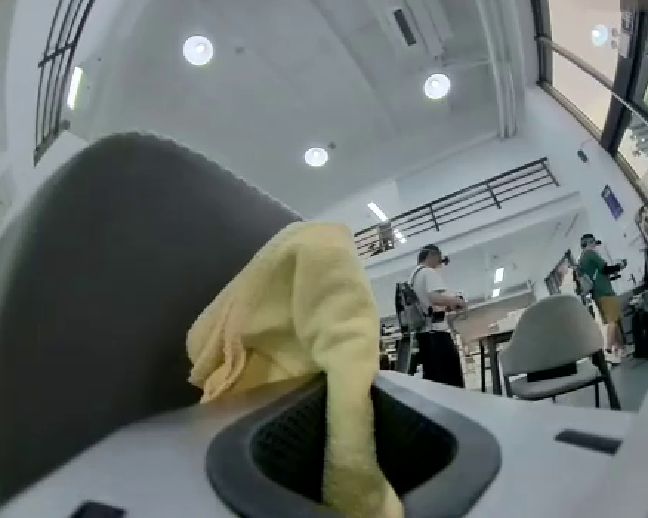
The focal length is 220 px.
- the surface at <364, 132> vs the surface at <483, 154> depth delta: 119 centimetres
- est. distance the surface at <484, 136> to the balcony railing at <468, 199>: 186 centimetres
- the balcony railing at <468, 199> camera range: 415 centimetres
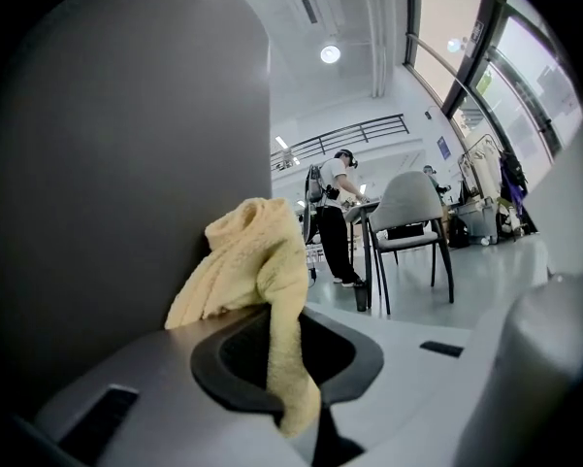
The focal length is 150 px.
- the surface at <372, 299> vs the surface at <397, 214> depth delta: 33 centimetres
- est. distance the surface at <312, 161> to the surface at <402, 121>: 317 centimetres
- the surface at <402, 121> camera range: 324 centimetres
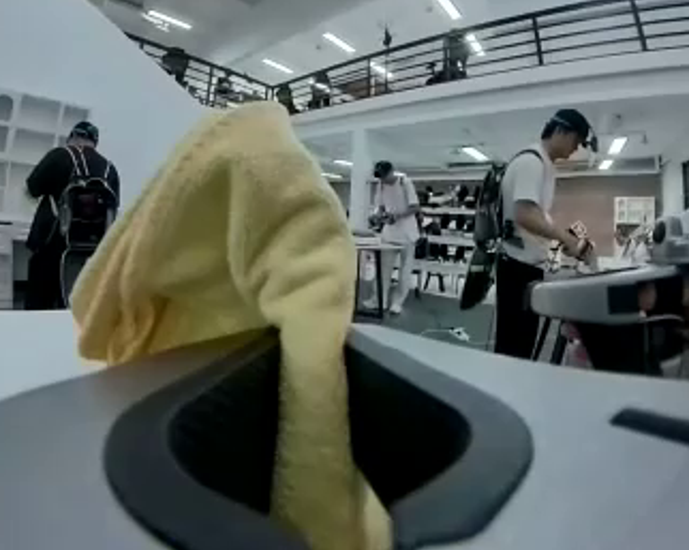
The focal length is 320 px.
- est. distance the surface at <56, 157> to the surface at <525, 114>: 491 centimetres
- the surface at <422, 326> camera range: 329 centimetres
